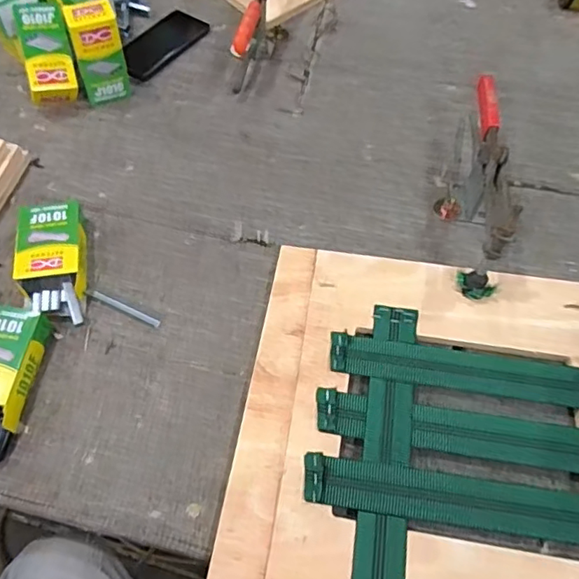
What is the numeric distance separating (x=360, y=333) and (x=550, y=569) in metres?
0.276

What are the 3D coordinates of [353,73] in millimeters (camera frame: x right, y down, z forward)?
(91, -319, 857)

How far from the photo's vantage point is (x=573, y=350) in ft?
1.956

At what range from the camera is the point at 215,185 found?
2.415 ft

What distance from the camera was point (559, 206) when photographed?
72.8cm

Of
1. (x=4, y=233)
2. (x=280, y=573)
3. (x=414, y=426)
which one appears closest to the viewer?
(x=280, y=573)

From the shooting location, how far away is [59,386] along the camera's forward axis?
0.558 metres

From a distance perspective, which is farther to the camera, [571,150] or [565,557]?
[571,150]

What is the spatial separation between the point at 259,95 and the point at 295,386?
0.469 m

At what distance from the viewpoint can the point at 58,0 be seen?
2.531ft

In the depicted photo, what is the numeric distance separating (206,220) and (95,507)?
36.6cm

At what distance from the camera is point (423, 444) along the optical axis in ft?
1.766

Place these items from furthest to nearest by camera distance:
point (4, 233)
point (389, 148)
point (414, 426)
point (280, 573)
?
1. point (389, 148)
2. point (4, 233)
3. point (414, 426)
4. point (280, 573)

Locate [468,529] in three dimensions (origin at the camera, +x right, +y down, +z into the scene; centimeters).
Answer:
(16.3, 22.3, 50.3)

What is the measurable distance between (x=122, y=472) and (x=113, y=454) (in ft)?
0.074

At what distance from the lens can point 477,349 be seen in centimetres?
60.1

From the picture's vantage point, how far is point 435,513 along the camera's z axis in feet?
1.655

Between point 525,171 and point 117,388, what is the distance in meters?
0.582

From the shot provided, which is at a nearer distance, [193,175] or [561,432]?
[561,432]

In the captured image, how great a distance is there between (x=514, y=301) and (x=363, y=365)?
0.185 m

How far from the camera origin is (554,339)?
0.599 meters

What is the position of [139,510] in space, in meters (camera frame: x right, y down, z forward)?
(-0.145, 0.214, 0.495)

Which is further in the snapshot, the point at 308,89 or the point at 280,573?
the point at 308,89
